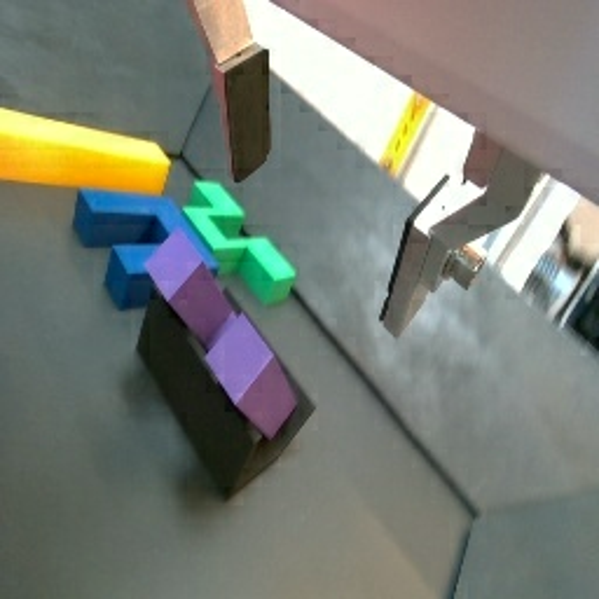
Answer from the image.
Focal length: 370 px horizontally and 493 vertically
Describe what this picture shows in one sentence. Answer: A robot gripper hangs over a dark grey bin holding a purple zigzag block in a black holder, with blue, green and yellow blocks behind it.
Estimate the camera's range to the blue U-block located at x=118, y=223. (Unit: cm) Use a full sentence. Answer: The distance from the camera to the blue U-block located at x=118, y=223 is 35.1 cm.
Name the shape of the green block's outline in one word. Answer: Zigzag
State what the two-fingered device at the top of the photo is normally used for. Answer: Gripping and picking up objects
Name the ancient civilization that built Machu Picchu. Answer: The Inca
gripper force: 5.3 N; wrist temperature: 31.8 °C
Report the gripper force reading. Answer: 5.3 N
